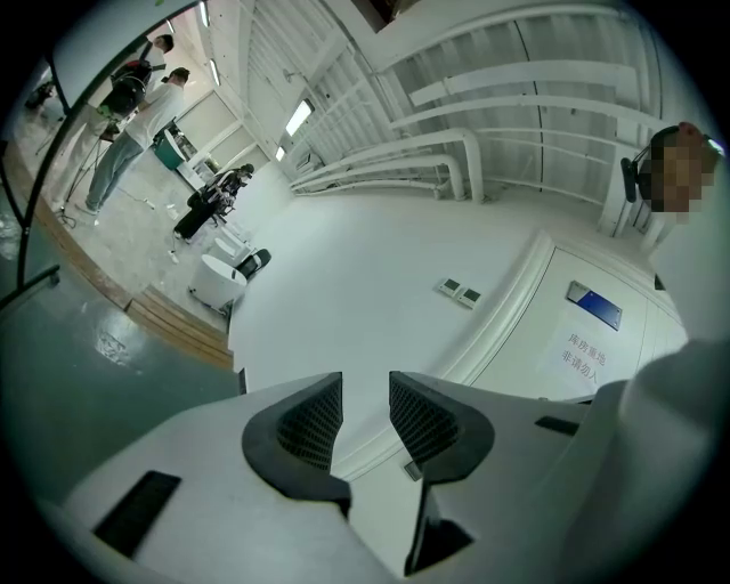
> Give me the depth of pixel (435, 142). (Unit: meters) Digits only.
0.916
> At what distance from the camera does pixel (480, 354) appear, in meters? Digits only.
0.558
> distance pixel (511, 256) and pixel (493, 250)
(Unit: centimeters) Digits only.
10.1
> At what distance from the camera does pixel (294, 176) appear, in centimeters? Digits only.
413.7
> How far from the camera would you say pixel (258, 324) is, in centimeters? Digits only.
147.0
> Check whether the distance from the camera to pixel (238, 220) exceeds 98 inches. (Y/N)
Y.
